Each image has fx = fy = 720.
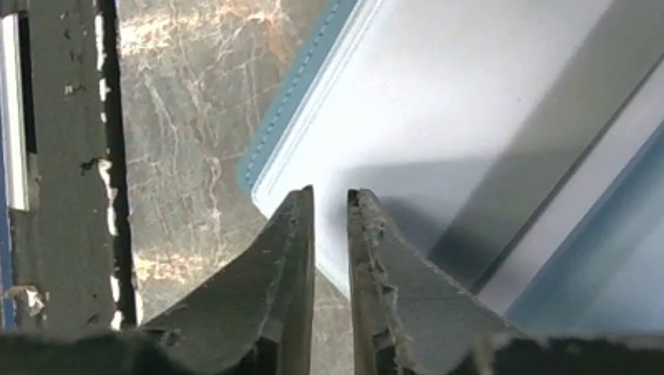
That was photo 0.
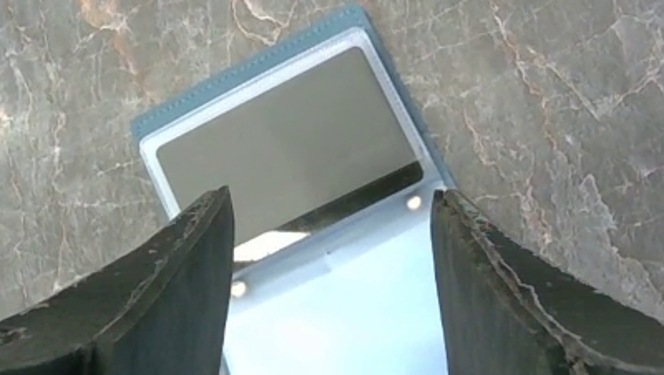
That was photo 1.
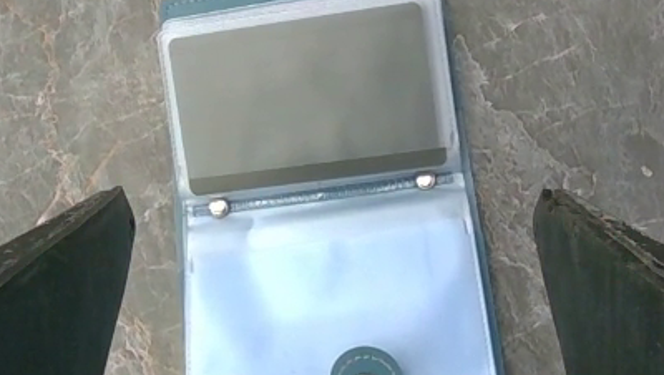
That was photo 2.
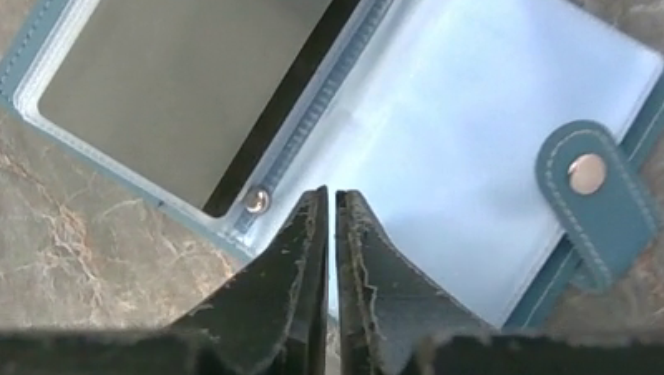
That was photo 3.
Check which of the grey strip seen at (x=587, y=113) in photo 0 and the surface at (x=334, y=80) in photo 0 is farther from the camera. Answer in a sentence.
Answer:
The more distant is the surface at (x=334, y=80) in photo 0.
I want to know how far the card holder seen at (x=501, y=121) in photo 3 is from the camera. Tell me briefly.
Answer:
17.5 cm.
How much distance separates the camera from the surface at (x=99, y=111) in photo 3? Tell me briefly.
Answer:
Somewhere near 17.5 cm.
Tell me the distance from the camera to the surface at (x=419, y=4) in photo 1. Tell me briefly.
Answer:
About 27.3 cm.
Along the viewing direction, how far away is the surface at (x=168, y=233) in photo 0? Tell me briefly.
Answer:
21.2 cm from the camera.
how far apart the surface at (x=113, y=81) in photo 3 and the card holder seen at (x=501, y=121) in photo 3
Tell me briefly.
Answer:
Somewhere around 9.6 cm.
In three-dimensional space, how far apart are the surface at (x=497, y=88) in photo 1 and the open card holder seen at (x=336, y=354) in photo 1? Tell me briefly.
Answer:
Around 11.1 cm.
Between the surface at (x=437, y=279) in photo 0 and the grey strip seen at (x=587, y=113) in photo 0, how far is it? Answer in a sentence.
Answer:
I get 4.9 cm.
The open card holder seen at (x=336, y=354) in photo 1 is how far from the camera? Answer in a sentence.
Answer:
I'd say 24.6 cm.
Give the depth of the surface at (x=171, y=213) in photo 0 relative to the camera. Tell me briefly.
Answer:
Somewhere near 21.1 cm.
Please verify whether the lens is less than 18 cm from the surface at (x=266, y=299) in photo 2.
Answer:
No.
